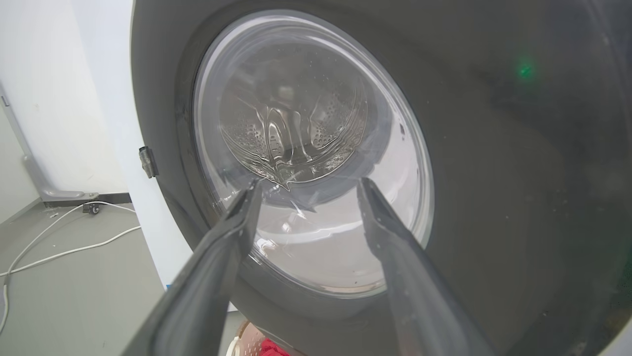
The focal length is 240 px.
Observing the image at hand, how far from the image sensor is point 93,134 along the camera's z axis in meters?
0.89

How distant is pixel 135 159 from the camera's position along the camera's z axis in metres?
0.39

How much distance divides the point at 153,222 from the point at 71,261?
615mm

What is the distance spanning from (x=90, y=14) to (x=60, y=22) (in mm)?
697

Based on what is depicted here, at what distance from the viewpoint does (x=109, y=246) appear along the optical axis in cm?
82.2

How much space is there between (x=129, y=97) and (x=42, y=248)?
894mm

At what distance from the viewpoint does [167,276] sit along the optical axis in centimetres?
51.3

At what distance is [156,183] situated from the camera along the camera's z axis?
0.41 metres

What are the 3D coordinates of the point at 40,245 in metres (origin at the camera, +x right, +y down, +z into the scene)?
(-0.962, 0.262, 0.810)

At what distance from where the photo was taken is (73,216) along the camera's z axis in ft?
3.13

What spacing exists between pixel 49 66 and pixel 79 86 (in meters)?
0.10

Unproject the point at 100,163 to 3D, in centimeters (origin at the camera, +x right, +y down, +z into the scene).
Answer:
(-84.6, -3.2, 94.6)

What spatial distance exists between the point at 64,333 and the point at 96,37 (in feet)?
2.30

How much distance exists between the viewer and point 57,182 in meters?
0.95

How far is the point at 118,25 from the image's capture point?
1.022ft

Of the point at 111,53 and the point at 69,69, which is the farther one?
the point at 69,69

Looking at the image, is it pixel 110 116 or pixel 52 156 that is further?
pixel 52 156

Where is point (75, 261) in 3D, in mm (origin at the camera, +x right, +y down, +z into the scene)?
(-774, 293, 760)

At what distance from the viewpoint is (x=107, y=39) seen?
0.32 metres

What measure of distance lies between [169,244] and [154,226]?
48mm
